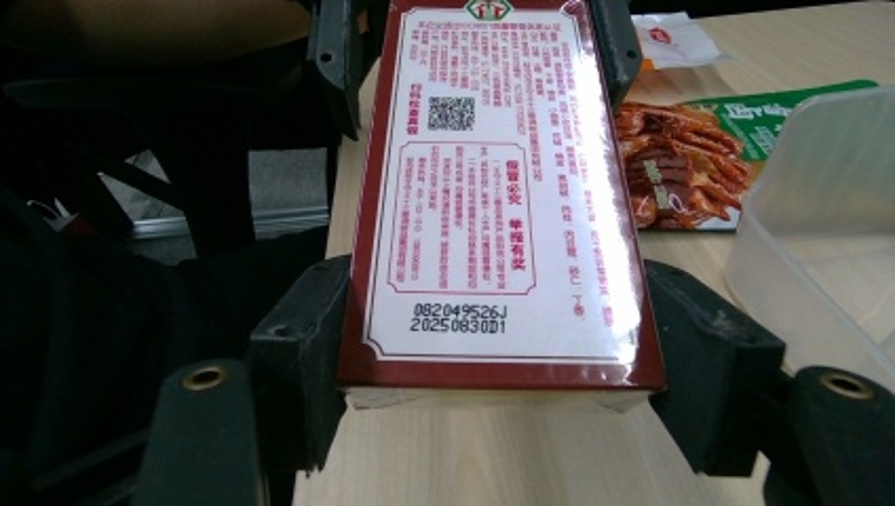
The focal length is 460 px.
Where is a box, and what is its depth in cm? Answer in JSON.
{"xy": [499, 315], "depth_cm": 7.6}
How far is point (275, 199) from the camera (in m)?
1.367
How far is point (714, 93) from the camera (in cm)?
38.4
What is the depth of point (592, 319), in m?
0.076
